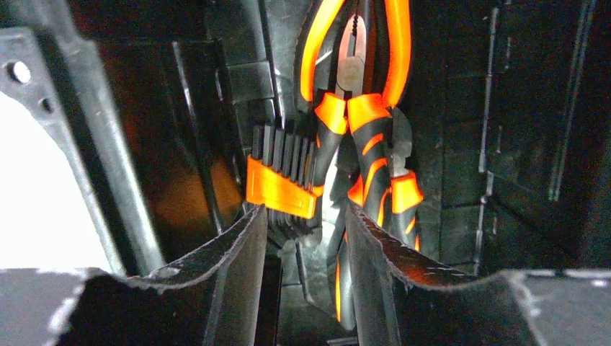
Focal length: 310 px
- the surface at (x=591, y=168)–the surface at (x=186, y=206) distance (inches): 6.7
- the surface at (x=308, y=75)–the surface at (x=298, y=314) distance (inches): 7.3
- the surface at (x=115, y=279)–the surface at (x=106, y=125) distance (inches): 2.7
- depth at the surface at (x=186, y=206) (inches): 5.1
- which farther the surface at (x=106, y=125) vs the surface at (x=591, y=168): surface at (x=591, y=168)
